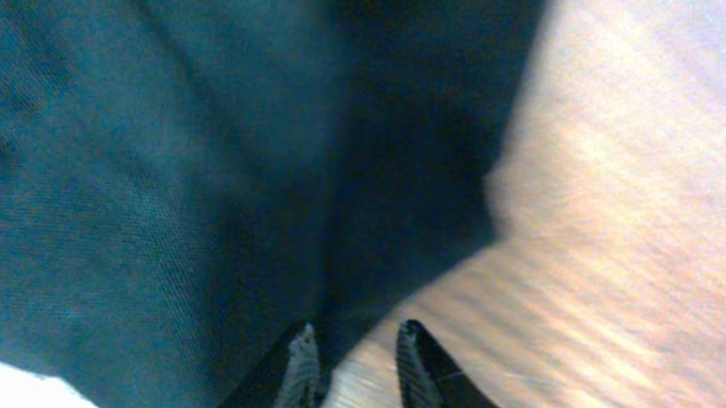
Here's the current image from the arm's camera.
In the comparison between the point at [671, 355] and the point at [327, 226], the closer to the camera is the point at [327, 226].
In the comparison between the point at [313, 148] and the point at [660, 96], the closer to the camera is the point at [313, 148].
The image puts the point at [375, 87] at a depth of 16.8 cm.
The estimated distance from the point at [560, 332] to the point at [313, 148] is 13.7 cm.
The distance between the lens and the point at [560, 332] is 18.1 cm.
distance from the point at [611, 331] to the point at [327, 226] is roughly 14.1 cm
